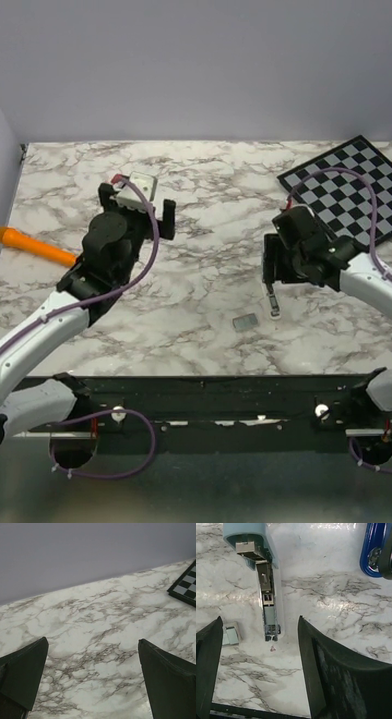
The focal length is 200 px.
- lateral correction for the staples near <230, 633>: left
